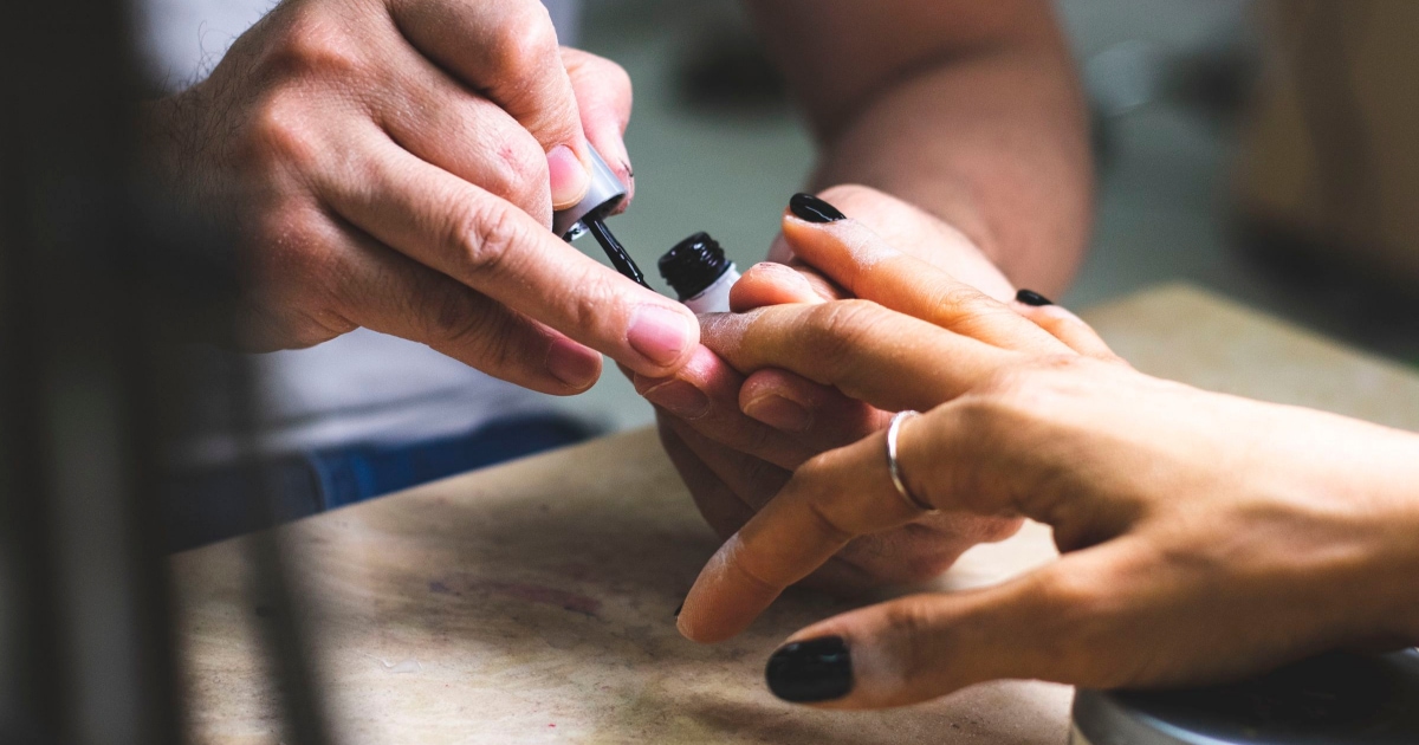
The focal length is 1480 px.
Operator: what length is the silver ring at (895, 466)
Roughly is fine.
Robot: Somewhere around 2 cm.
